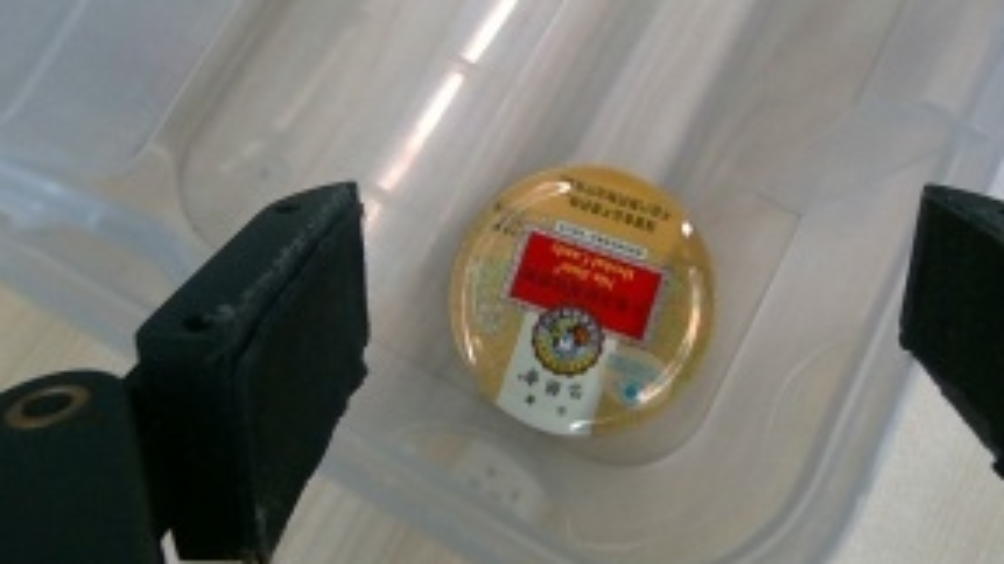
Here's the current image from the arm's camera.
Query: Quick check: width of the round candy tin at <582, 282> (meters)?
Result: 0.068
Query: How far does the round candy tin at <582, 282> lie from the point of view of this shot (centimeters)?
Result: 19.8
